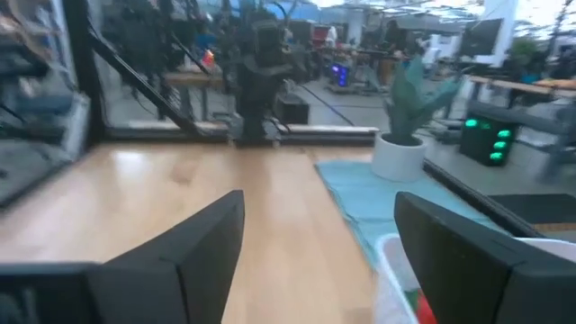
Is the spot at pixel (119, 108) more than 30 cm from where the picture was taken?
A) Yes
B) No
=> A) Yes
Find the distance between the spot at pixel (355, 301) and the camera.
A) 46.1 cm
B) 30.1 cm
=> B) 30.1 cm
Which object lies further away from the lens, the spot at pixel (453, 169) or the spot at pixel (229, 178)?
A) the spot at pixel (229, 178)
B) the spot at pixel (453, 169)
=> B) the spot at pixel (453, 169)
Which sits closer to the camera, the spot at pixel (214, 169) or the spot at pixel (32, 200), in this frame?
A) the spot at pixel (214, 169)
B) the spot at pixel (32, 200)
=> B) the spot at pixel (32, 200)
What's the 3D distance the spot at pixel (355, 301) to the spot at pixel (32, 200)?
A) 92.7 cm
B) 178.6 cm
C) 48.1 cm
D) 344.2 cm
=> C) 48.1 cm
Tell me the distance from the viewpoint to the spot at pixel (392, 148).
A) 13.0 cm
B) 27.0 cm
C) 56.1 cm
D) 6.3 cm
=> C) 56.1 cm
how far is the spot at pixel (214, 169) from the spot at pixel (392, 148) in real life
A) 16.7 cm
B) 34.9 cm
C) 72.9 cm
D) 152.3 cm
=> B) 34.9 cm
